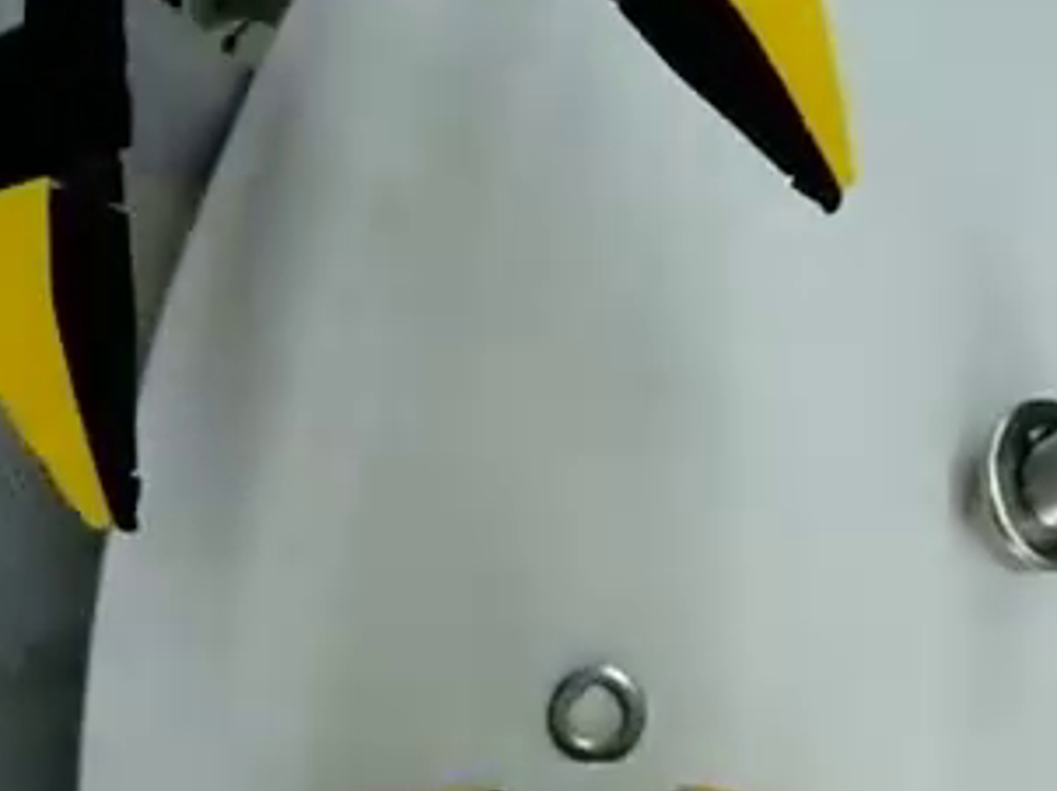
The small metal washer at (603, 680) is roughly 19 mm across.
